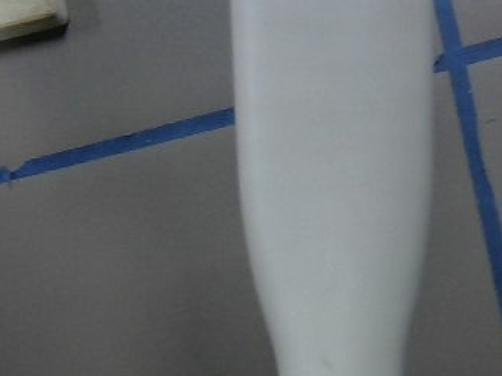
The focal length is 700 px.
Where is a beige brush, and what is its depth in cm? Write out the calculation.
Position in the image: (330, 223)
Endpoints: (247, 241), (427, 236)
Apparent size = sqrt((427 - 247)**2 + (241 - 236)**2) = 180 px
True size ~ 3.5 cm
Depth = focal length * true size / apparent size = 700 * 3.5 / 180 = 13.6 cm
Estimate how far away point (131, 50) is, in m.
0.416
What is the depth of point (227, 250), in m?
0.405
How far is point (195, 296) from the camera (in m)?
0.408
